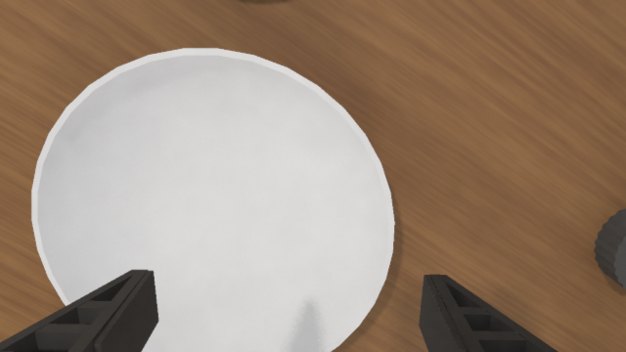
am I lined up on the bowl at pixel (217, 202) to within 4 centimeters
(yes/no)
No

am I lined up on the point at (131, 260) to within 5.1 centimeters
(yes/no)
No

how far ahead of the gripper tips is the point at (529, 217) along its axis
15.4 centimeters

